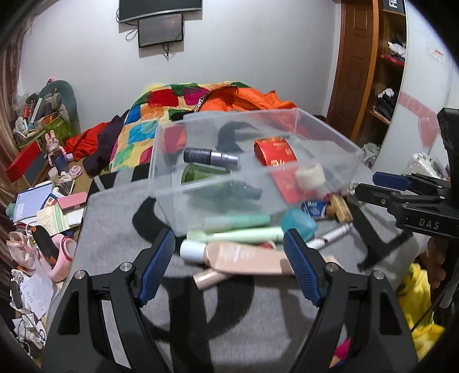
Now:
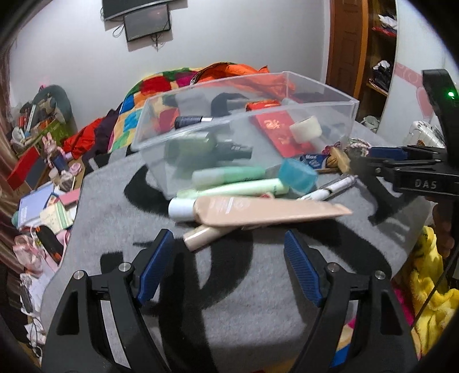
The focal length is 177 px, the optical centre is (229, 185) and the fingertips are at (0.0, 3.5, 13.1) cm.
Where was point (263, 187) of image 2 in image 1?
[267, 235]
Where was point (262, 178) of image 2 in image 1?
[266, 225]
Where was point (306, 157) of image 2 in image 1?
[307, 204]
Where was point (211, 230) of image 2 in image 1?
[219, 274]
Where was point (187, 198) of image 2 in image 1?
[197, 241]
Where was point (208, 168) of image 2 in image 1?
[219, 214]
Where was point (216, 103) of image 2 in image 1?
[224, 132]
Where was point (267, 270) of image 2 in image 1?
[265, 309]
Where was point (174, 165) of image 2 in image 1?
[184, 203]
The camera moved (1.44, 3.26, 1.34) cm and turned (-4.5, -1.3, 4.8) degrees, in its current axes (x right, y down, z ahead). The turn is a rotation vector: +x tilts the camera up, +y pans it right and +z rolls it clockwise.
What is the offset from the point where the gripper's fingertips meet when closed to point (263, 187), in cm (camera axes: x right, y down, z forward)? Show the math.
In image 1: (267, 235)
Lens distortion: too large to triangulate
Estimated depth ≈ 16.3 cm
Right of the camera = (x − centre x) × depth / focal length = (263 − 229) × 16.3 / 177 = 3.1 cm
Down from the camera = (y − centre y) × depth / focal length = (187 − 185) × 16.3 / 177 = 0.2 cm
From the fingertips = (right, down, depth) − fingertips = (3.1, 0.2, 16.3) − (0.0, 3.5, 13.1) = (3.1, -3.3, 3.2) cm
If I closed now, would that point be between the fingertips? no
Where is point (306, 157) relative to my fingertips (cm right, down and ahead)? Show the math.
In image 1: (307, 204)
Lens distortion: too large to triangulate
Estimated depth ≈ 19.8 cm
Right of the camera ≈ 9.2 cm
Down from the camera ≈ -3.4 cm
From the fingertips = (right, down, depth) − fingertips = (9.2, -3.4, 19.8) − (0.0, 3.5, 13.1) = (9.2, -6.9, 6.7) cm
If I closed now, would that point be between the fingertips? no
